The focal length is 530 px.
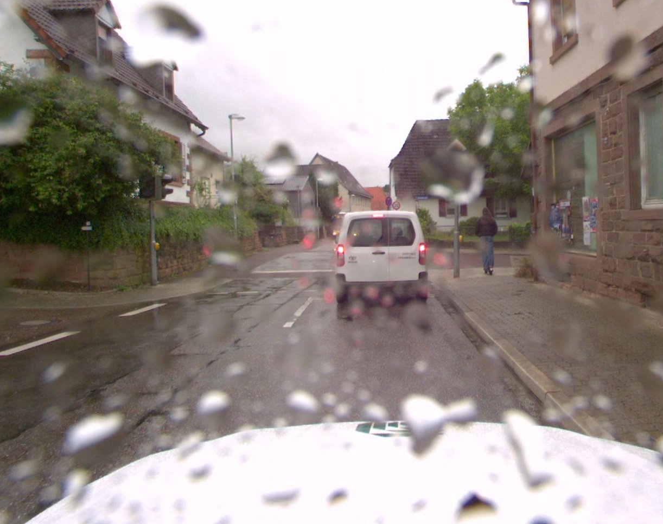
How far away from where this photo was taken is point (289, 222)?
1803 inches

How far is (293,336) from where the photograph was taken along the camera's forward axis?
296 inches

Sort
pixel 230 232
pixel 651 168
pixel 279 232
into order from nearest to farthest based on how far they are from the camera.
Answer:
pixel 651 168, pixel 230 232, pixel 279 232

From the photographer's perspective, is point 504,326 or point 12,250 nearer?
point 504,326

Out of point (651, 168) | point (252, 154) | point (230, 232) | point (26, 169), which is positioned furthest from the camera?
point (252, 154)

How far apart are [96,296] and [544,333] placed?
399 inches

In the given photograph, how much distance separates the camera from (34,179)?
1182 centimetres

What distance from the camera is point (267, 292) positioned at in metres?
12.4

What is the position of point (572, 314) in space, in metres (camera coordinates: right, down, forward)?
(3.54, 0.76, 7.42)

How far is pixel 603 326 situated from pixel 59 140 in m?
11.4

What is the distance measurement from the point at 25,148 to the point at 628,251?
11.9 metres

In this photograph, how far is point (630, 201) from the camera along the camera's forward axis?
23.3ft

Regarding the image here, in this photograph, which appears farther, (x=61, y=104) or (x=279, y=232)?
(x=279, y=232)

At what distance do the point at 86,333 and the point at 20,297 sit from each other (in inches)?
77.3

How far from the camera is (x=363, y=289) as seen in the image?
32.5 feet

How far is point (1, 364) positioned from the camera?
45.5 ft

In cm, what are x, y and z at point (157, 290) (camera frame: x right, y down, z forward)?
(-425, 66, 1387)

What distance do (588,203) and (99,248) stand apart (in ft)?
37.4

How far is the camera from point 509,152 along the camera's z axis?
96.2 feet

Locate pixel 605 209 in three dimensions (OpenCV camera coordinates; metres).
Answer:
(4.39, -0.82, 7.92)

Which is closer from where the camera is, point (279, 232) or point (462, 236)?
point (462, 236)

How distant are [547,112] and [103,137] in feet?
31.5

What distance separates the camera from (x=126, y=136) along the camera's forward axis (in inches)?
490
